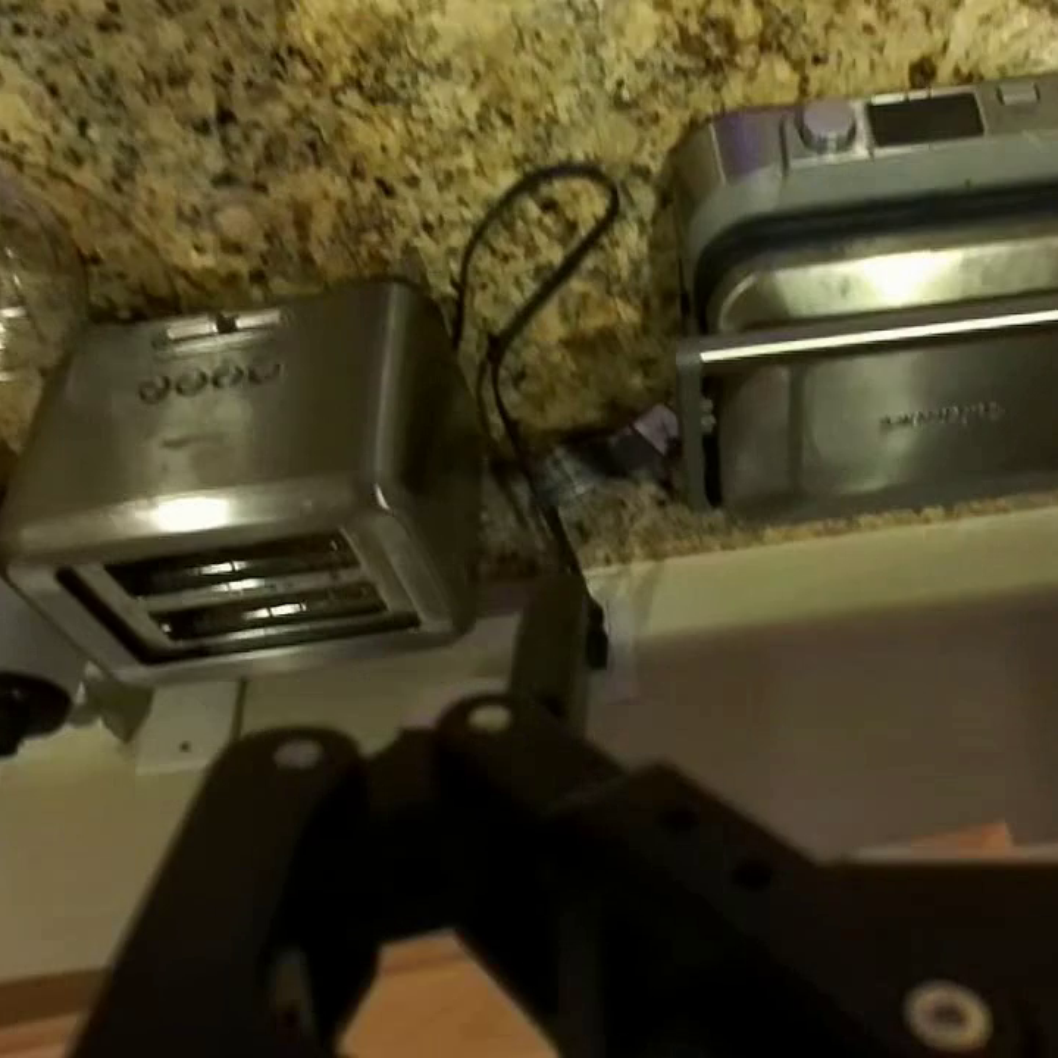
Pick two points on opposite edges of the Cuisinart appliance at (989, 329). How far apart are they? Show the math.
Actual span ≈ 26.2 cm
Opposite edges: (962, 88), (1008, 491)
Apparent span = √((1008 − 962)² + (491 − 88)²) = 406 px
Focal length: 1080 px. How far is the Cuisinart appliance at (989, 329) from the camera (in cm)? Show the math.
Distance = focal length × actual span ÷ apparent span = 1080 × 26.2 ÷ 406 = 69.7 cm
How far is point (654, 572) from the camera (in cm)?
84.7
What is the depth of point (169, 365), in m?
0.681
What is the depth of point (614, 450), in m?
0.761
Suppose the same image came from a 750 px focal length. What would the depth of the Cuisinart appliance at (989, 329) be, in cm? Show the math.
Distance = focal length × actual span ÷ apparent span = 750 × 26.2 ÷ 406 = 48.4 cm
